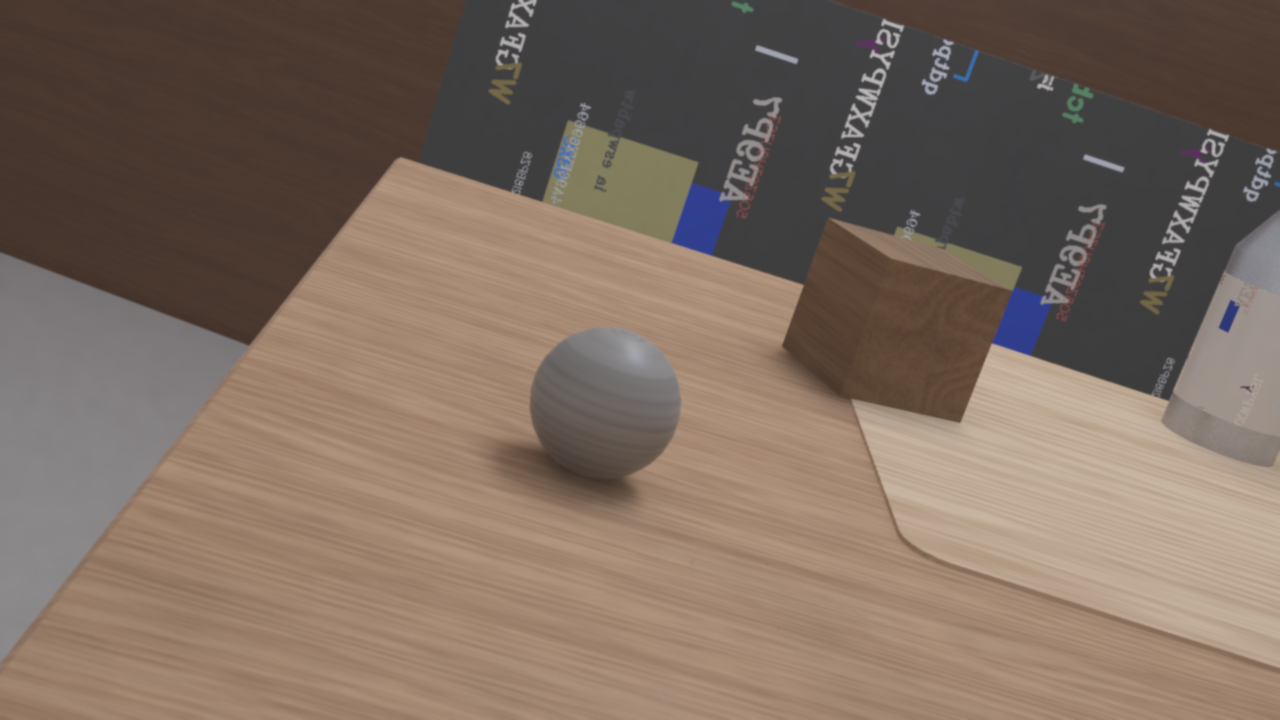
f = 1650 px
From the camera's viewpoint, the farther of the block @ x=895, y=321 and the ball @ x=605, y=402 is the block.
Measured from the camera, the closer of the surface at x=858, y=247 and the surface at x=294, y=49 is the surface at x=858, y=247.
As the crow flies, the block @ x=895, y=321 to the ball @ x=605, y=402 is 0.214 m.
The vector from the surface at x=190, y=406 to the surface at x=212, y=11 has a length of 0.818 m.
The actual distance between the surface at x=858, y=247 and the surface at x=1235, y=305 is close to 0.213 m.
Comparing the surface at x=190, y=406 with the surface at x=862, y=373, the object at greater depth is the surface at x=190, y=406.
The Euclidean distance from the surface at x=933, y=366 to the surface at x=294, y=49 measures 2.777 m.
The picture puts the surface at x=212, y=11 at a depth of 3.220 m.
